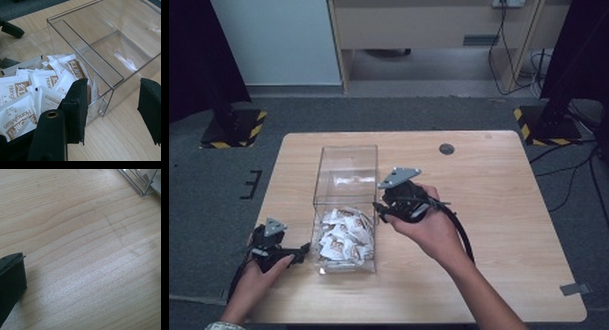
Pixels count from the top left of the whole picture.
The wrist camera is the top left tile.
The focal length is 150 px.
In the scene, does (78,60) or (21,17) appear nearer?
(78,60)

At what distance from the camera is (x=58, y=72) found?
9.60 inches

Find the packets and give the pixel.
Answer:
(23, 92)

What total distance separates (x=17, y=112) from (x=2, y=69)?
92 mm

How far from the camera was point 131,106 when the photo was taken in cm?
27.5

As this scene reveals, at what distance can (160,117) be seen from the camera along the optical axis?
6.9 cm

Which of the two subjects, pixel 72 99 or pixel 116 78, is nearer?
pixel 72 99

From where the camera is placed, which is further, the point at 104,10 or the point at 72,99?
the point at 104,10

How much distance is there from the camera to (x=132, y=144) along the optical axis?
0.240 meters

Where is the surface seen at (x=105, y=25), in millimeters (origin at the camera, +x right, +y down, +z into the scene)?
(60, -132, 346)

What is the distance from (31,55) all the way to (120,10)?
226mm

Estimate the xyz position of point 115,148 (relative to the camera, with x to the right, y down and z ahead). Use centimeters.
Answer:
(5.9, 11.4, 23.8)

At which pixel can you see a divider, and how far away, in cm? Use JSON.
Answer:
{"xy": [94, 61], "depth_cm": 19.6}

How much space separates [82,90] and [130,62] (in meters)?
0.273

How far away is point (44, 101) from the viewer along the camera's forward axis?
0.201 m

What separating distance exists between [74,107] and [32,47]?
0.695 ft

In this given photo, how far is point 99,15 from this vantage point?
0.302m

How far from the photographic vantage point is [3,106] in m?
0.197

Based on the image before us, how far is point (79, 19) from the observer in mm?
275
